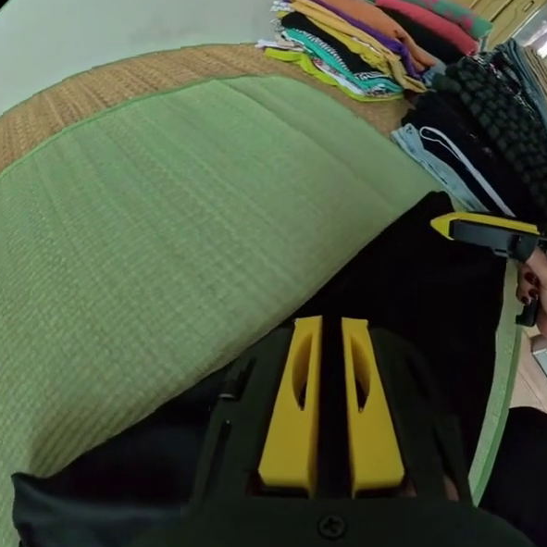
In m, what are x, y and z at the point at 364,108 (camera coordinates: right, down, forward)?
(0.141, -0.301, 0.406)

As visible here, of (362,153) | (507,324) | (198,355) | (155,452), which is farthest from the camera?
(362,153)

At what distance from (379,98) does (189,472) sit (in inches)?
24.38

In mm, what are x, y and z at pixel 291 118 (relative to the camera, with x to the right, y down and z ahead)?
(13, -198, 311)

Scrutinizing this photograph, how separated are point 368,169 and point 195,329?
0.853 feet

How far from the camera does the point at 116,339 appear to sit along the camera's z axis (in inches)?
5.64

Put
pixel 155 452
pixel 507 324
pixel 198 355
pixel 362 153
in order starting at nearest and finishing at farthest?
1. pixel 155 452
2. pixel 198 355
3. pixel 507 324
4. pixel 362 153

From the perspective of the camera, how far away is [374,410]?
0.067m

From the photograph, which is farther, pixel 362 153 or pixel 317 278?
pixel 362 153

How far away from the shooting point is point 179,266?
17.6cm

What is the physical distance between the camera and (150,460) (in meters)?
0.103

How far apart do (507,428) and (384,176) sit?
32.0 centimetres

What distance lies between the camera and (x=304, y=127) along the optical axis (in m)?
0.307

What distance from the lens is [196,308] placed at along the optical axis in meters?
0.163

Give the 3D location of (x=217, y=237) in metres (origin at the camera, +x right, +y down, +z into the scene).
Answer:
(-0.042, -0.027, 0.194)

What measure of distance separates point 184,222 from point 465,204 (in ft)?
1.240

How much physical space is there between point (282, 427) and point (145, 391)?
0.102m

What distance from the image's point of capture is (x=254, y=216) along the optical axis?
0.693 ft

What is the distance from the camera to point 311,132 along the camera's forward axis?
0.303 meters

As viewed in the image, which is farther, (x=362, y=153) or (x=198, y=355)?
(x=362, y=153)

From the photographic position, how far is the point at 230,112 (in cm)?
29.1

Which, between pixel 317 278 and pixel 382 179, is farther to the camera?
pixel 382 179

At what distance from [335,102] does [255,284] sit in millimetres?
372
